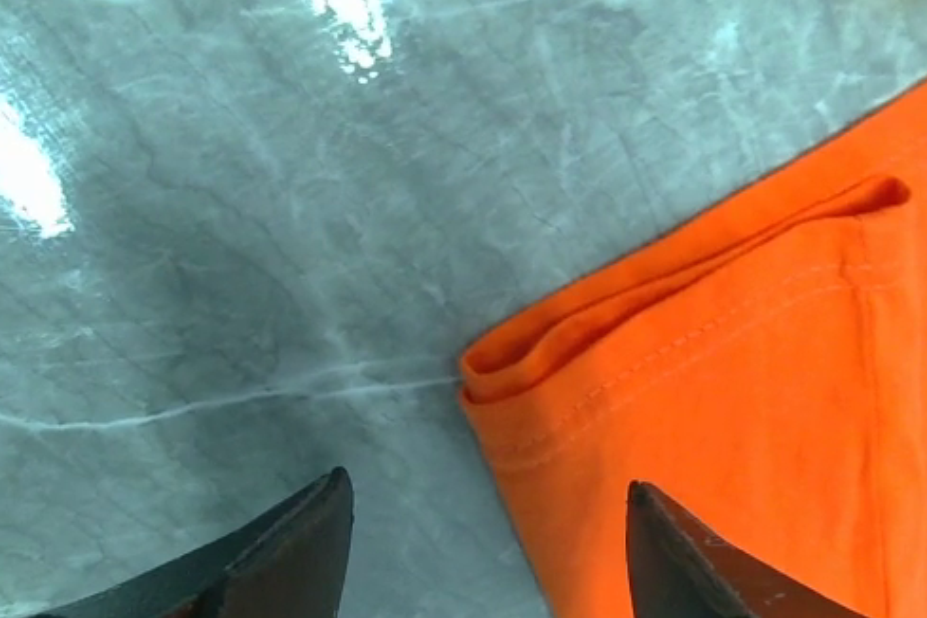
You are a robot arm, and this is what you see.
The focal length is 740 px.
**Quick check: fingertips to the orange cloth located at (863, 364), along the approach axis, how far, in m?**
Around 0.047 meters.

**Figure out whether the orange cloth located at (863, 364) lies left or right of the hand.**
Right.

